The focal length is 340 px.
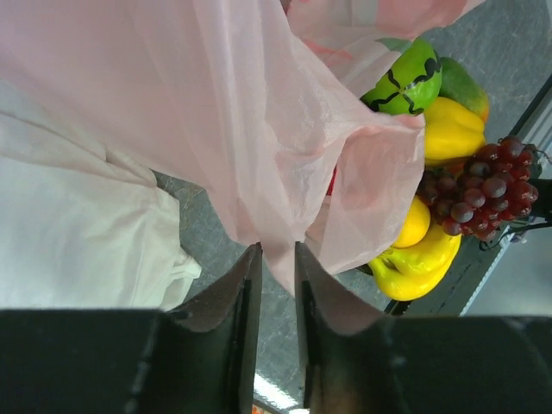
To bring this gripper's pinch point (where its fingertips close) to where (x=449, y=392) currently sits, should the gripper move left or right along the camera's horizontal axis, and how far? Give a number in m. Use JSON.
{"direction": "right", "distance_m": 0.019}

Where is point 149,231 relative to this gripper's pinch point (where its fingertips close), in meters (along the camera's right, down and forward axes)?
(-0.100, 0.000, 0.113)

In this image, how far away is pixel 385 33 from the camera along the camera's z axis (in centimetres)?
26.9

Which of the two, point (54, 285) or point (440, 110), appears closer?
point (54, 285)

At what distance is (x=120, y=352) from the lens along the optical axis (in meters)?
0.038

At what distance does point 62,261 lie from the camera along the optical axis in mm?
229

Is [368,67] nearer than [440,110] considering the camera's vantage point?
Yes

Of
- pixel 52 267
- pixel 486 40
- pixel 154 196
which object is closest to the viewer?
pixel 52 267

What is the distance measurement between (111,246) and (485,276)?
58.5 cm

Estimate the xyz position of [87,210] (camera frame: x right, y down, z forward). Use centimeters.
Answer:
(-13.6, 0.2, 23.6)

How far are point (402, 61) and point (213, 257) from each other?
26.0 cm

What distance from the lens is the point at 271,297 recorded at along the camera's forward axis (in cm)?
37.2

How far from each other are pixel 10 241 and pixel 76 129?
0.085 metres

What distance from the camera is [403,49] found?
0.857 ft

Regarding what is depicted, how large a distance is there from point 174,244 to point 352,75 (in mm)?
191

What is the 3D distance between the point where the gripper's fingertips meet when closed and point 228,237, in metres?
0.195

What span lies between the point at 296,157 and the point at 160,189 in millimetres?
165

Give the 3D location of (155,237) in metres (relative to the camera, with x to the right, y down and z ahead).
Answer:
(-0.099, 0.023, 0.266)

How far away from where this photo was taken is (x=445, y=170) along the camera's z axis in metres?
0.378

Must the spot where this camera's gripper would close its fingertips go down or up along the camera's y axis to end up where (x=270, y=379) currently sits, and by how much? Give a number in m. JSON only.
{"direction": "down", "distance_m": 0.179}

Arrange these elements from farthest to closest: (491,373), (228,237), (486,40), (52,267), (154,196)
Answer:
(486,40) > (228,237) > (154,196) > (52,267) > (491,373)

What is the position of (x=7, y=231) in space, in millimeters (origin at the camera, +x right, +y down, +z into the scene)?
(-178, 15, 218)

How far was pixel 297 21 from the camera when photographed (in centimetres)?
27.8

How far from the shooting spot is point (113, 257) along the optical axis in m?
0.243

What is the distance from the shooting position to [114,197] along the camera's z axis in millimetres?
248

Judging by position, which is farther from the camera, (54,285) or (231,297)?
(54,285)
